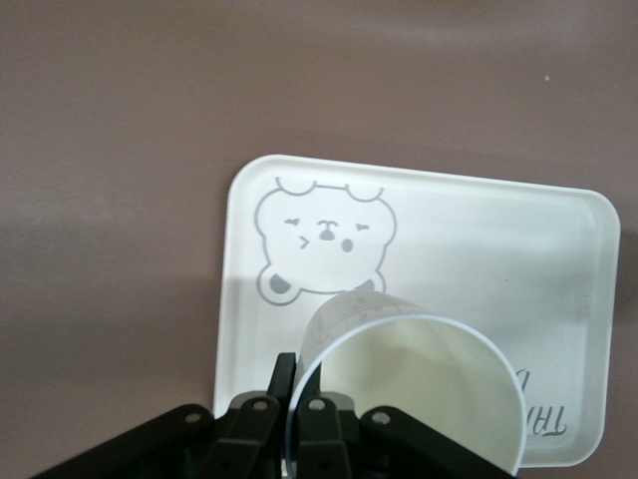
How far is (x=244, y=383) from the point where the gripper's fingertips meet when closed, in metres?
0.117

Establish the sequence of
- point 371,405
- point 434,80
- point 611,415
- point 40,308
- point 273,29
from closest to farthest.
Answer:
point 371,405 → point 40,308 → point 273,29 → point 434,80 → point 611,415

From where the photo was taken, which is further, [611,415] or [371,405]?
[611,415]

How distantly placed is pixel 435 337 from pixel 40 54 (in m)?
0.294

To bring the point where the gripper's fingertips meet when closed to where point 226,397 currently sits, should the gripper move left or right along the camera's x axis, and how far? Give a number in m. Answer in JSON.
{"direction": "left", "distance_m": 0.055}

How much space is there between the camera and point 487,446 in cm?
14.3

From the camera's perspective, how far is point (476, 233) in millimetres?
297

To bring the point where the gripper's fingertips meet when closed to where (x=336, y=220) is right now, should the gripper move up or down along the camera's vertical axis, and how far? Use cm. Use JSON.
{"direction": "up", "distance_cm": 7.9}

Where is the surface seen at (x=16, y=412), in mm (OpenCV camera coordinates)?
(-197, 109, 247)

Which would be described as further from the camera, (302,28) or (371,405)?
(302,28)

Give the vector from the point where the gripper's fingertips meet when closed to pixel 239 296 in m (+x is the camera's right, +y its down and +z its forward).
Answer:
(-0.046, -0.026, 0.103)

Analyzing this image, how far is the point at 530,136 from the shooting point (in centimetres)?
30.7

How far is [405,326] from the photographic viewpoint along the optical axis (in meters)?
0.196

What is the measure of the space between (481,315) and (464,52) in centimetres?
20.4

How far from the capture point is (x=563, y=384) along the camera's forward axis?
31.3 cm

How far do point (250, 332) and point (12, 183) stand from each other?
0.181 m

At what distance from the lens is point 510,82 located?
30.3cm

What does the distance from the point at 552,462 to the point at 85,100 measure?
43.8cm

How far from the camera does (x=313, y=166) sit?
0.272m

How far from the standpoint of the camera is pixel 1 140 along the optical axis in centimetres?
24.3

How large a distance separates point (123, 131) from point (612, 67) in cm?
38.6

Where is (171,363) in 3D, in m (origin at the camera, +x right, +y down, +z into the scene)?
(-0.103, 0.082, 0.263)

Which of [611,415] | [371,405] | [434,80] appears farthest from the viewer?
[611,415]

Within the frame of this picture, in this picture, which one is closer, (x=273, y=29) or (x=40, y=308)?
(x=40, y=308)

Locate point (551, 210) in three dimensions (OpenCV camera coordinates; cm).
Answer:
(18.4, -2.7, 30.7)

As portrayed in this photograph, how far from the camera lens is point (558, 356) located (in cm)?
31.1

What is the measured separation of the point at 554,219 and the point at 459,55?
0.150m
